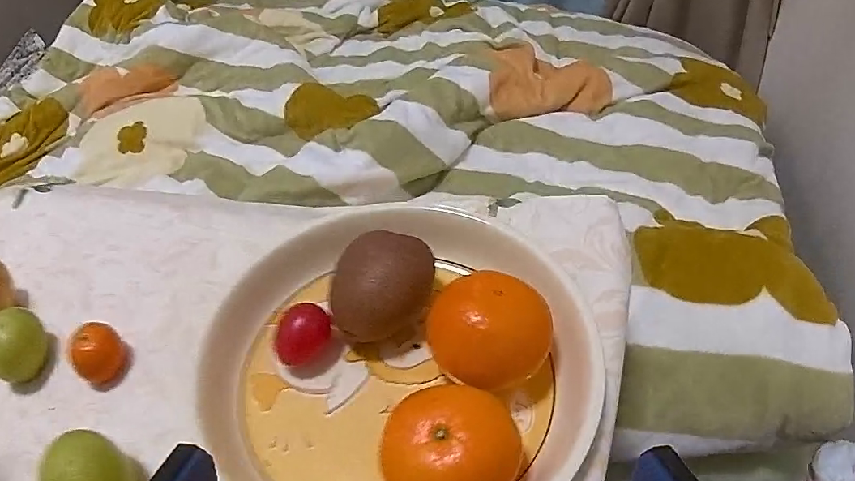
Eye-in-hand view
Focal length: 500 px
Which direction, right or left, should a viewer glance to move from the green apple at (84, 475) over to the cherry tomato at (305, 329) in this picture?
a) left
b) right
b
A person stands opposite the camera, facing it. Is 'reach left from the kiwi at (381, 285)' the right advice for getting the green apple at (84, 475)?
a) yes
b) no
b
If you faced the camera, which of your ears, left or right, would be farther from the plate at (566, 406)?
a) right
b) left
a
